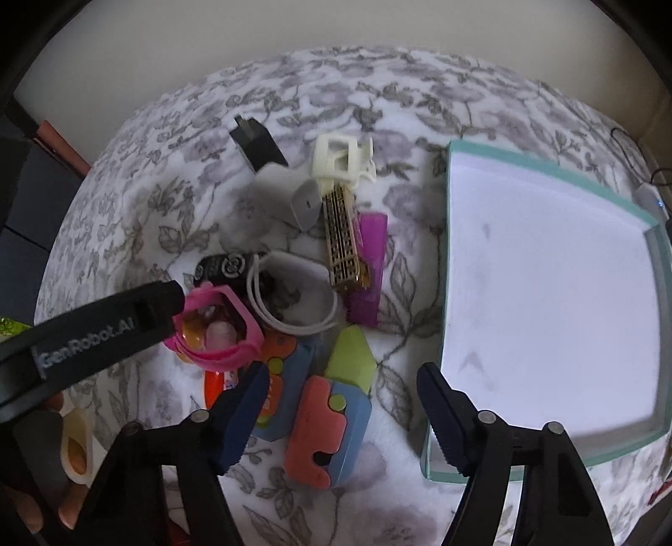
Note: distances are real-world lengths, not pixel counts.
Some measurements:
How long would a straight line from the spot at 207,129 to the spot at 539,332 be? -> Roughly 17.3 in in a straight line.
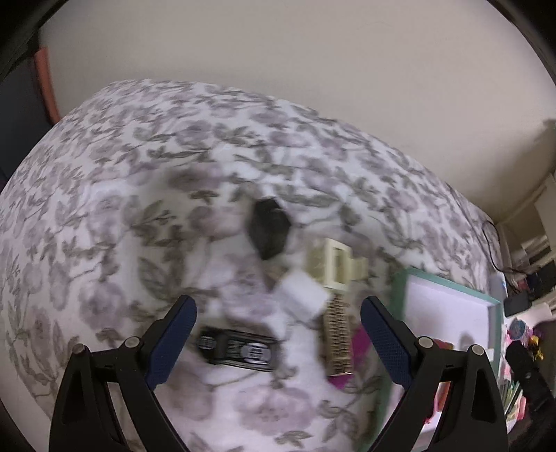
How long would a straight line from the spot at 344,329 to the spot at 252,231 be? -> Roughly 5.2 in in a straight line.
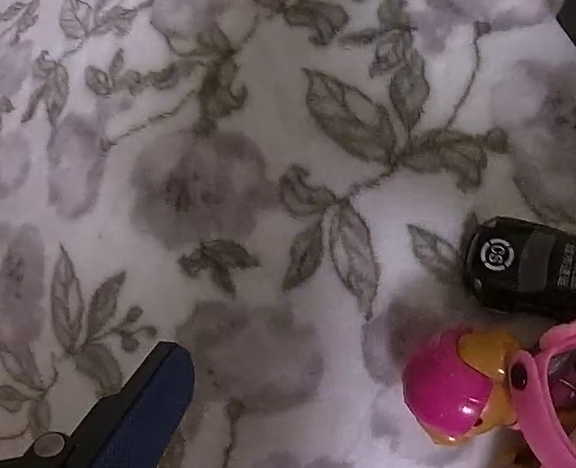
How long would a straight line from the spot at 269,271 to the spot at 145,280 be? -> Roughly 2.4 in in a straight line.
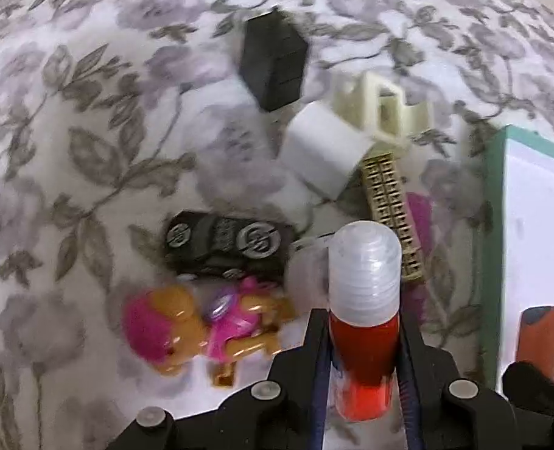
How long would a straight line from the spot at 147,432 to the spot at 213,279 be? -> Roughly 5.2 in in a straight line.
